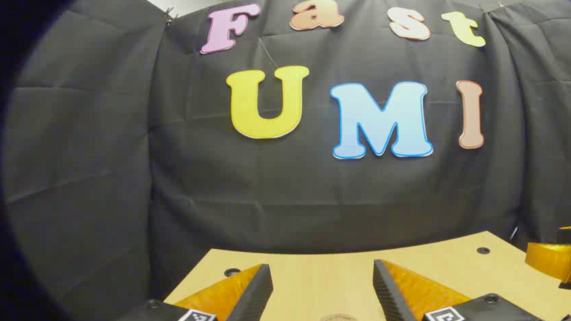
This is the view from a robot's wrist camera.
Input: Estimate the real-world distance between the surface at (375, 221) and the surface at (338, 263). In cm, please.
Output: The distance is about 22.5 cm.
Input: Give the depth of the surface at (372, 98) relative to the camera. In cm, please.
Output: Estimated at 72.8 cm.
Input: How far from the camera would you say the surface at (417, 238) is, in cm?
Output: Approximately 67.2 cm.
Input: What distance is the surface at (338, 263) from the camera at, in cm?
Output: I'd say 67.7 cm.
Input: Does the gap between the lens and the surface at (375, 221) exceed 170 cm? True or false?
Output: false
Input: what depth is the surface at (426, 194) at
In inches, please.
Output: About 26.6 in.
